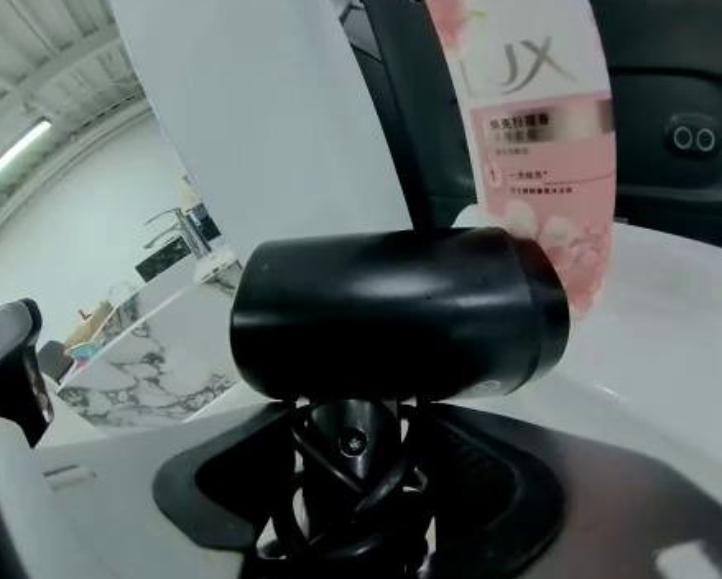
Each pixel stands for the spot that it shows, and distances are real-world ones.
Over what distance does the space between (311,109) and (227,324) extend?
38.3cm

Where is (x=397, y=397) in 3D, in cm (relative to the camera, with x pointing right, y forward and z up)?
(1.3, 8.5, -3.9)

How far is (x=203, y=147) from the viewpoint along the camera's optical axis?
19.8 centimetres

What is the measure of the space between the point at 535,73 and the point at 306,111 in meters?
0.252

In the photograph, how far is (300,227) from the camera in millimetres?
282

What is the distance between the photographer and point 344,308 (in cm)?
7.4

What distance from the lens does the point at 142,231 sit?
2.831 meters

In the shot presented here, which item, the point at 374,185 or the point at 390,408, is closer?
the point at 390,408

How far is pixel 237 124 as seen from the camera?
0.207 metres

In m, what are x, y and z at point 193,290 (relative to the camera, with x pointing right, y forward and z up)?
(-0.286, 0.375, -0.004)

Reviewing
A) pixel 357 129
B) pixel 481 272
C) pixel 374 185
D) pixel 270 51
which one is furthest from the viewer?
pixel 374 185

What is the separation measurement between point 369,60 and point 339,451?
774 millimetres

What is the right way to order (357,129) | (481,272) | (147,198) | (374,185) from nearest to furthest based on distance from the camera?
(481,272) → (357,129) → (374,185) → (147,198)

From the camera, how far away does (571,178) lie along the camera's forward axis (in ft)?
0.255

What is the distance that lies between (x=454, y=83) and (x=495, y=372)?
12.4 centimetres

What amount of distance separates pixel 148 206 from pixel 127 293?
51.35 inches

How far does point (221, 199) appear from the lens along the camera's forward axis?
225 millimetres

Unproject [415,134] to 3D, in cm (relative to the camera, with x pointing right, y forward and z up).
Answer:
(8.7, 34.4, 24.4)

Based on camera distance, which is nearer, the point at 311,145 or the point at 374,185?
the point at 311,145

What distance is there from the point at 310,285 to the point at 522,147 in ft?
0.328

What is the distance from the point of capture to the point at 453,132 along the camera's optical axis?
29.1cm

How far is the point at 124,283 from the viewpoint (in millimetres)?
2729

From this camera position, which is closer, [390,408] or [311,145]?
[390,408]
